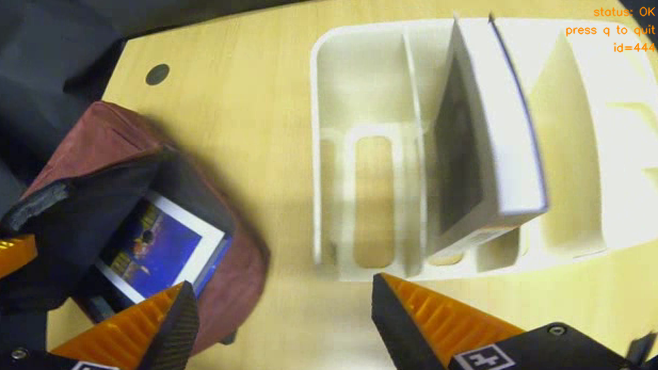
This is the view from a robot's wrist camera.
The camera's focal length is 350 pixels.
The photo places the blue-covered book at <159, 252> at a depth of 0.391 meters.
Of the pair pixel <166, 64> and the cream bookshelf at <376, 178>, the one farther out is pixel <166, 64>.
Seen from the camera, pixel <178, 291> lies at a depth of 0.132 meters.
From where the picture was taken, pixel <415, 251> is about 0.398 meters away.
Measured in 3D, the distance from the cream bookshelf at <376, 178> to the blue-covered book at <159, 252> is 0.295 meters.
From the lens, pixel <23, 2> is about 0.399 meters away.
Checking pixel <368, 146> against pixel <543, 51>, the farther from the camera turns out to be pixel <368, 146>.
